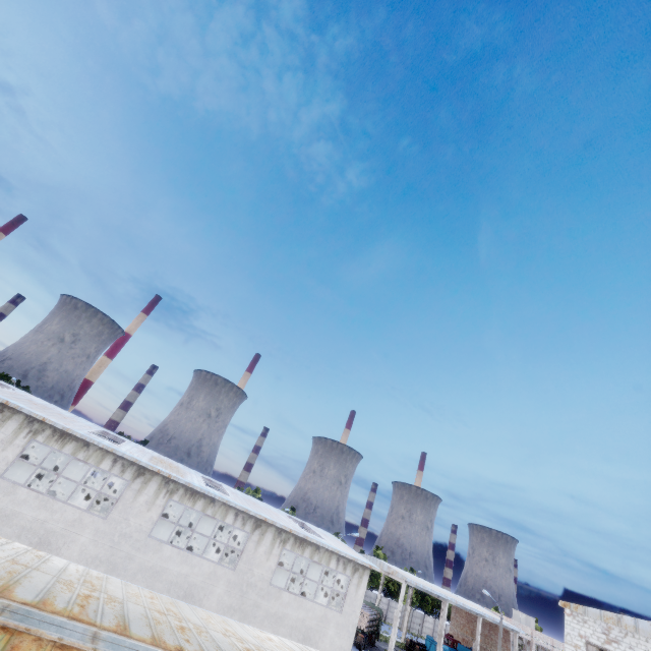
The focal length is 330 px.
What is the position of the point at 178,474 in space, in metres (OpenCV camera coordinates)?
(-9.48, 9.61, 21.00)

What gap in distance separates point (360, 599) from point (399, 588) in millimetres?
60054

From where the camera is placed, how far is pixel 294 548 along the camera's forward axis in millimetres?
21609

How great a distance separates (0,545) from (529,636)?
6620 cm

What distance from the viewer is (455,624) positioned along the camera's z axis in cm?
5225

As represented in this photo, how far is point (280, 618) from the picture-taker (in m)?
19.9

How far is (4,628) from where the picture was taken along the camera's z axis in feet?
15.2

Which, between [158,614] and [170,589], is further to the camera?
[170,589]

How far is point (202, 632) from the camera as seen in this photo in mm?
8148

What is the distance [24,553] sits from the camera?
873cm

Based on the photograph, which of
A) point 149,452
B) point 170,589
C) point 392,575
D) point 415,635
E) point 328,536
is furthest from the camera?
point 415,635

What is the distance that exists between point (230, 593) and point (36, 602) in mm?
17545

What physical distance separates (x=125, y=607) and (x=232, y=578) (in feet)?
48.7

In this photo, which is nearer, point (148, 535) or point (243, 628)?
point (243, 628)

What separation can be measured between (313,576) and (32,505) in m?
22.0

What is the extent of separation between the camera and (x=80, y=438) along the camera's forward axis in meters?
18.5

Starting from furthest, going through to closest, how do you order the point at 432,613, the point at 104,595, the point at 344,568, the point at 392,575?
the point at 432,613 > the point at 392,575 > the point at 344,568 > the point at 104,595

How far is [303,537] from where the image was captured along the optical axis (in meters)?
21.7

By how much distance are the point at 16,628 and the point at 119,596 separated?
445 cm

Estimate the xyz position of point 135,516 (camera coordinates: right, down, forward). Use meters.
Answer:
(-10.77, 10.83, 18.48)

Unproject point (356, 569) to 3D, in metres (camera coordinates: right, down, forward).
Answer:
(2.19, 17.19, 22.97)

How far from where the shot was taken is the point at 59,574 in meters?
8.10
